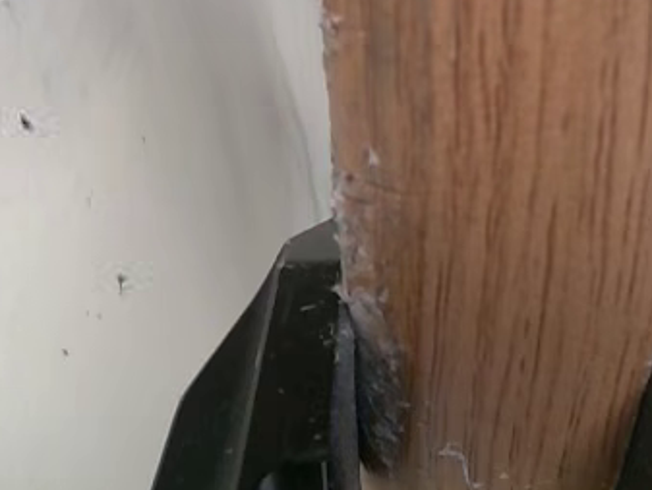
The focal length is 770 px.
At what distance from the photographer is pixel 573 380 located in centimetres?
6.5

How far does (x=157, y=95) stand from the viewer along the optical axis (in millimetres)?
229

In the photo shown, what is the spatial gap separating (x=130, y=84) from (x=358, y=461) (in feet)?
0.538

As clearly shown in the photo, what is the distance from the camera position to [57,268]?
0.615 feet

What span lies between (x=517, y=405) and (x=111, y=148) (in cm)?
16.3

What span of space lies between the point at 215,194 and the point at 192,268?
2.9 cm

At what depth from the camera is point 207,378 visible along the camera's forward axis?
6.9cm

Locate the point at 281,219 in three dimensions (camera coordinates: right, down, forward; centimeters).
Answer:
(-1.7, -1.0, 30.9)

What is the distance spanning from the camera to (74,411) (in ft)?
0.625

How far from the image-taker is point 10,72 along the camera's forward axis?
17.4 cm

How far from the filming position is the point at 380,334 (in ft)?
0.218

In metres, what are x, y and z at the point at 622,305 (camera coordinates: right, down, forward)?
(0.024, 0.005, 0.060)

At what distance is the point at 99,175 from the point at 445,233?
0.161m

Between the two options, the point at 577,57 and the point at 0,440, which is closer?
the point at 577,57

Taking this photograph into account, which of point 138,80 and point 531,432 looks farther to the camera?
point 138,80

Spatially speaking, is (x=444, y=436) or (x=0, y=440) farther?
(x=0, y=440)

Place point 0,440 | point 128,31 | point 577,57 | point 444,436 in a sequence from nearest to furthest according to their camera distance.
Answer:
point 577,57 < point 444,436 < point 0,440 < point 128,31

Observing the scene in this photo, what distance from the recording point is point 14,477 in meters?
0.171

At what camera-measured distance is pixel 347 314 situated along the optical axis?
73 millimetres

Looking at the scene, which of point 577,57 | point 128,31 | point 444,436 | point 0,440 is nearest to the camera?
point 577,57

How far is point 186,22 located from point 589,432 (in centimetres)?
21.0

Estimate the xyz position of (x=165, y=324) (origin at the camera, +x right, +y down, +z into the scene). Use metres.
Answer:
(-0.046, 0.023, 0.228)
